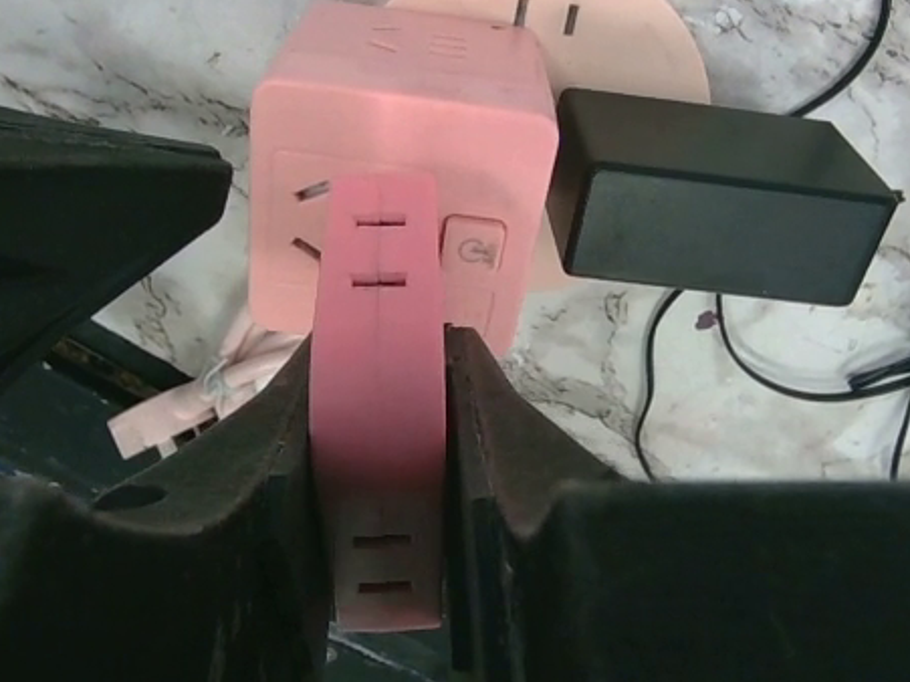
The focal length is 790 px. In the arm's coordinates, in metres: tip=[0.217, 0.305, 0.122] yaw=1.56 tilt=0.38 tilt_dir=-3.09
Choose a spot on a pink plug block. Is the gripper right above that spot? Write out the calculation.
Pink plug block: pixel (378, 400)
Spot straight below the gripper: (405, 343)
Gap right in the picture ≈ 0.000 m
Gap up in the picture ≈ 0.021 m, ignoring height (the point only appears below the landing spot because of the viewpoint)
Picture right, in the arm's axes = (cos(yaw), sin(yaw)) = (cos(1.56), sin(1.56)) = (0.011, 1.000)
Picture up, in the arm's axes = (-sin(yaw), cos(yaw)) = (-1.000, 0.011)
Move = gap right * picture right + gap up * picture up = 0.000 * (0.011, 1.000) + 0.021 * (-1.000, 0.011) = (-0.021, 0.000) m
Target = tip + move = (0.217, 0.305) + (-0.021, 0.000) = (0.196, 0.305) m
Length of the move = sqrt((-0.021)^2 + 0.000^2) = 0.021 m
Lined up (within 0.02 m)? 0.021 >= 0.02, so no
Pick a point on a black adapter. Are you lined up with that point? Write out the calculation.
Black adapter: pixel (674, 194)
Spot straight below the gripper: (405, 343)
Gap right in the picture ≈ 0.056 m
Gap up in the picture ≈ 0.015 m
Picture right, in the arm's axes = (cos(yaw), sin(yaw)) = (cos(1.56), sin(1.56)) = (0.011, 1.000)
Picture up, in the arm's axes = (-sin(yaw), cos(yaw)) = (-1.000, 0.011)
Move = gap right * picture right + gap up * picture up = 0.056 * (0.011, 1.000) + 0.015 * (-1.000, 0.011) = (-0.014, 0.056) m
Target = tip + move = (0.217, 0.305) + (-0.014, 0.056) = (0.203, 0.361) m
Length of the move = sqrt((-0.014)^2 + 0.056^2) = 0.058 m
Lined up (within 0.02 m)? 0.058 >= 0.02, so no
